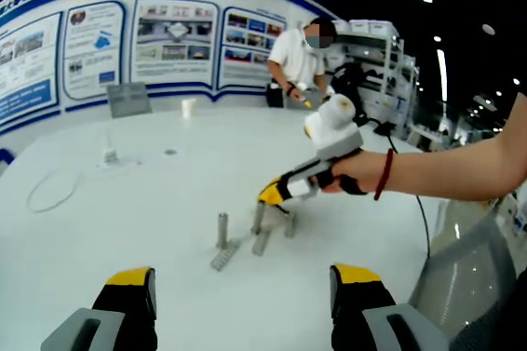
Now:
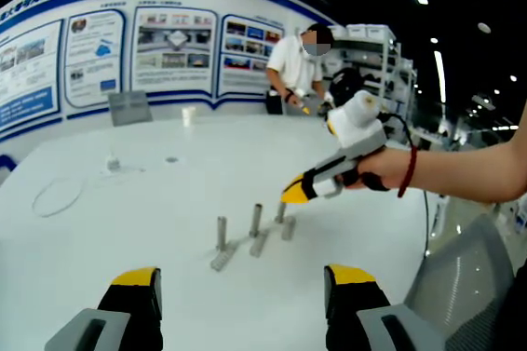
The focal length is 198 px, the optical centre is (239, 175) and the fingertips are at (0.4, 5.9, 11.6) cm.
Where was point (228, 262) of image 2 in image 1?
[229, 260]
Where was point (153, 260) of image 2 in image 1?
[149, 259]
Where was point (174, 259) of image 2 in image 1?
[172, 257]
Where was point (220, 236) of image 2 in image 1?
[221, 233]
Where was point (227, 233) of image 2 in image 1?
[229, 230]
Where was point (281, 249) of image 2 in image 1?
[284, 247]
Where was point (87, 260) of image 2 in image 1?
[82, 257]
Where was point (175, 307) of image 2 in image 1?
[173, 305]
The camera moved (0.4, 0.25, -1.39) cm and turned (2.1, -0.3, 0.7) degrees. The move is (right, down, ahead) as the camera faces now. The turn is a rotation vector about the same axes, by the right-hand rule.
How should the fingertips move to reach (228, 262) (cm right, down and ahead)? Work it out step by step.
Same point in image 1: (229, 260)
Lens distortion: small
With the camera's turn undone = (229, 260) rotated by (-2.1, 0.3, -0.7) degrees = (231, 269)
Parallax in y = 269 - 262 = 7 px, too small to triangulate
Depth by eye ≈ 25.6 cm
Right of the camera ≈ -1.5 cm
Down from the camera ≈ 12.0 cm
Offset = (right, down, depth) - fingertips = (-1.5, 12.0, 25.6) - (0.4, 5.9, 11.6) = (-1.9, 6.1, 14.0) cm
Would the fingertips close on that exact spot? no
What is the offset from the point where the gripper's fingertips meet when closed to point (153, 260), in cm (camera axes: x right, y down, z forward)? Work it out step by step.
Same point in image 1: (149, 259)
Lens distortion: too large to triangulate
Depth by eye ≈ 24.1 cm
Right of the camera ≈ -12.1 cm
Down from the camera ≈ 11.8 cm
Offset = (right, down, depth) - fingertips = (-12.1, 11.8, 24.1) - (0.4, 5.9, 11.6) = (-12.5, 5.9, 12.5) cm
Would the fingertips close on that exact spot? no
